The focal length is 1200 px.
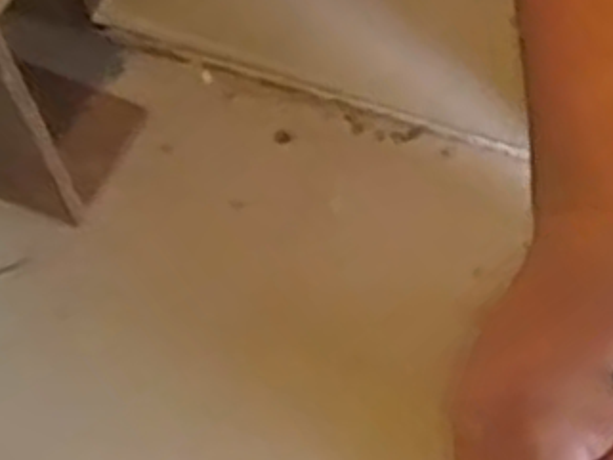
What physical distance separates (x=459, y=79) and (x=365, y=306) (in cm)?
30.8

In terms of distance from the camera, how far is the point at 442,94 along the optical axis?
146.1 cm

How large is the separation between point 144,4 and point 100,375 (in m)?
0.48

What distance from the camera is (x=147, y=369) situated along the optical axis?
1.37 m

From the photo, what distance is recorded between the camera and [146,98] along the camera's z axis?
4.914 feet

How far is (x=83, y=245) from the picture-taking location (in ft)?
4.74

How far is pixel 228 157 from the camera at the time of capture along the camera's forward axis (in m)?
1.46

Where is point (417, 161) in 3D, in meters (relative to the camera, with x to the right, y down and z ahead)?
(0.134, -0.083, 1.440)

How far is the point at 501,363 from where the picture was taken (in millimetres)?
361

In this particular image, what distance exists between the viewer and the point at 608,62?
36.5 cm

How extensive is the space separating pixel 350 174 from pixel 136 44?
0.33 m

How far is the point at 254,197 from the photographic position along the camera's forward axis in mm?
1441

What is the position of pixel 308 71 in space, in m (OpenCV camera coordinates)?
(0.005, -0.194, 1.489)

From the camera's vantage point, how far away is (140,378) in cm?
136.5

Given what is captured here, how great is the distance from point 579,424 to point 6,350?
44.74 inches

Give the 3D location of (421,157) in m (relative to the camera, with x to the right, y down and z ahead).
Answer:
(0.139, -0.087, 1.440)

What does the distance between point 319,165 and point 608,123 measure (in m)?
1.09
